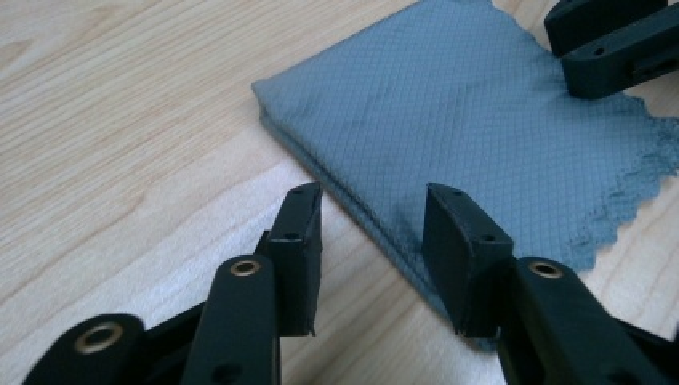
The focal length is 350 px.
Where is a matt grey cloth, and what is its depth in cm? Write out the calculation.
Pixel: (433, 101)
Endpoints: (377, 24), (593, 254)
Size in the image = sqrt((593 - 377)**2 + (254 - 24)**2) = 316 px
Real size ~ 12.1 cm
Distance = focal length * real size / size in the image = 350 * 12.1 / 316 = 13.4 cm
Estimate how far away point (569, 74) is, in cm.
13.5
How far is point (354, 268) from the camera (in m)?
0.109
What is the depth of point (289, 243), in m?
0.071
